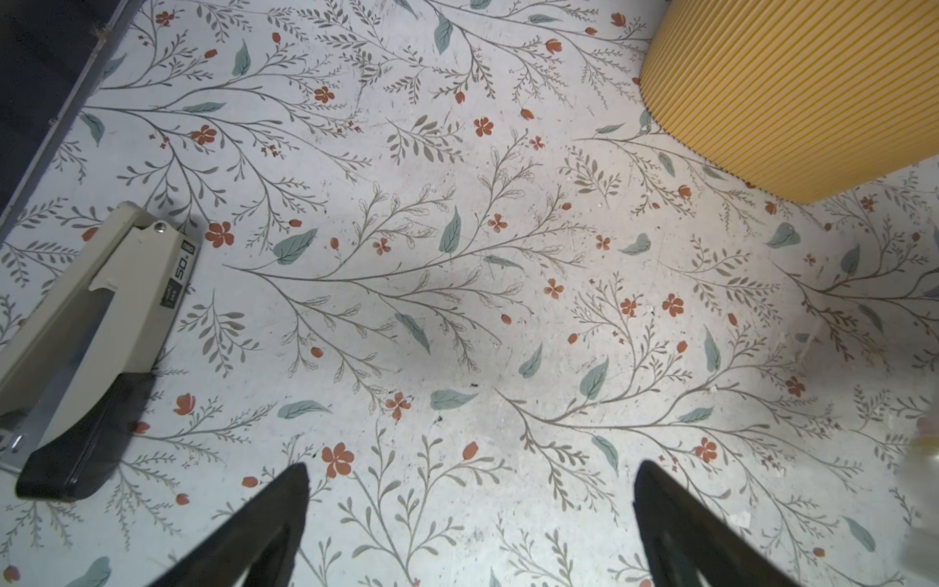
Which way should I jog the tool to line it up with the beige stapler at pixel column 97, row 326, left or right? Left
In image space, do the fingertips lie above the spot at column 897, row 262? No
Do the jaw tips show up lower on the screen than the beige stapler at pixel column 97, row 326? Yes
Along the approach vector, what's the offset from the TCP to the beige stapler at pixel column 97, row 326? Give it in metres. 0.102 m
